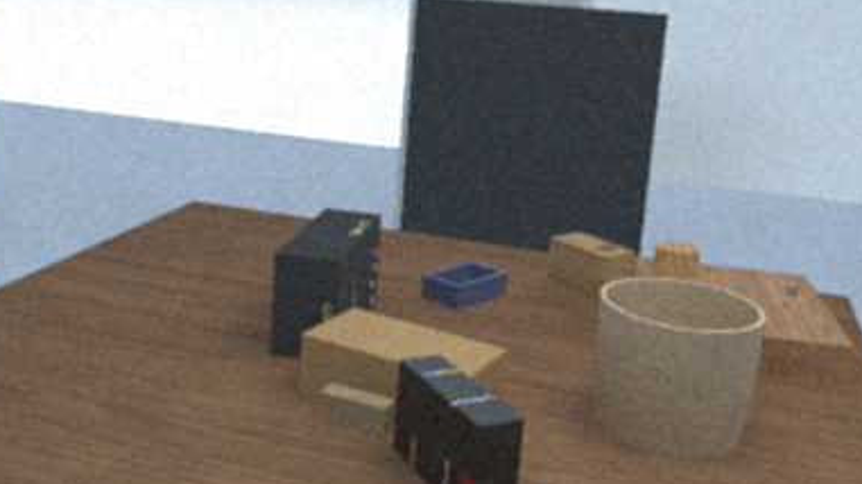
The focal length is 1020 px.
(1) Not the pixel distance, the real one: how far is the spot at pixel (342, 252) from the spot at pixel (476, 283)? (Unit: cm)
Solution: 19.7
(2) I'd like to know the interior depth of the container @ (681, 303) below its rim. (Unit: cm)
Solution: 8.7
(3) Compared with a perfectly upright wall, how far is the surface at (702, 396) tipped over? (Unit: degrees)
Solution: 3
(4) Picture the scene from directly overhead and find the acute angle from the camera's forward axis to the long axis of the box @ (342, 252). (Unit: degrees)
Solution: 8
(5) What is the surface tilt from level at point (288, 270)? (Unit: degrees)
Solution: 90
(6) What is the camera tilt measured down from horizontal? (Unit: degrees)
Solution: 16
